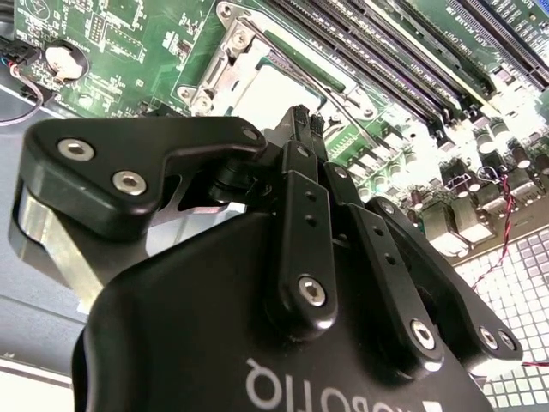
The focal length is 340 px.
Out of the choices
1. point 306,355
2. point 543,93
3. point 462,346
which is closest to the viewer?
point 306,355

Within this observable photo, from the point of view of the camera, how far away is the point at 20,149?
19.8 centimetres

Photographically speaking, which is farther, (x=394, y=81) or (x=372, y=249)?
(x=394, y=81)

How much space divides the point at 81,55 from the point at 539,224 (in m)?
0.28

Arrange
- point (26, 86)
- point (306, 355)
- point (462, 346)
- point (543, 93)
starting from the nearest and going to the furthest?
point (306, 355) < point (462, 346) < point (543, 93) < point (26, 86)

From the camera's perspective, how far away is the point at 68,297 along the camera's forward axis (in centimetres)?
17.4

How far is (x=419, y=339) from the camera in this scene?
2.89 inches

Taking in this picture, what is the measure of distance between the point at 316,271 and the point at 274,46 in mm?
134

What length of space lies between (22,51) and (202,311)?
0.685 feet

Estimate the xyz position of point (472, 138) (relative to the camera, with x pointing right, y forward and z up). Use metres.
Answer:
(0.119, 0.200, 0.039)

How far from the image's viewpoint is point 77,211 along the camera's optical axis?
74 mm

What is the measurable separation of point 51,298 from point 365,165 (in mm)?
193

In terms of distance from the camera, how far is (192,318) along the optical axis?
61 mm

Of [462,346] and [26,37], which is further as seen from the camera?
[26,37]

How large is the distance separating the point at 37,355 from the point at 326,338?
15.0 cm

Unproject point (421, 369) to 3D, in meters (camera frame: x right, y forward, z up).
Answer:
(0.032, 0.071, -0.035)

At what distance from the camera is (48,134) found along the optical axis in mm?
74

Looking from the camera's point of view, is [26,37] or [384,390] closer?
[384,390]

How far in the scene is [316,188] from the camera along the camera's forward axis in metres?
0.11

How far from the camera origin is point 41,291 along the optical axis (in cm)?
16.9

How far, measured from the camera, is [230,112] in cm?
20.1

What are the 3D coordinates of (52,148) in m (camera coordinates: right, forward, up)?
(-0.047, 0.072, 0.012)

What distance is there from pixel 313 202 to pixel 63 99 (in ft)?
0.67
